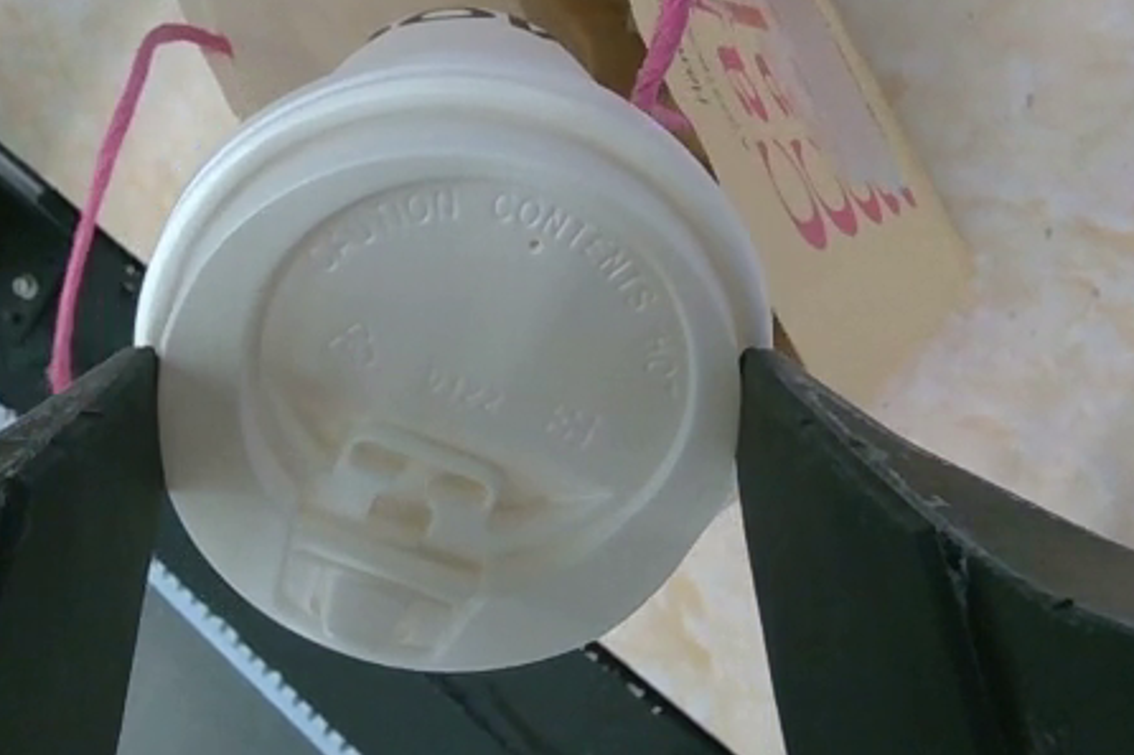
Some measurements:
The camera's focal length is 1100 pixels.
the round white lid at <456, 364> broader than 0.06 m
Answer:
Yes
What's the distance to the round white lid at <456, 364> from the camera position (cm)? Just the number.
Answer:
14.3
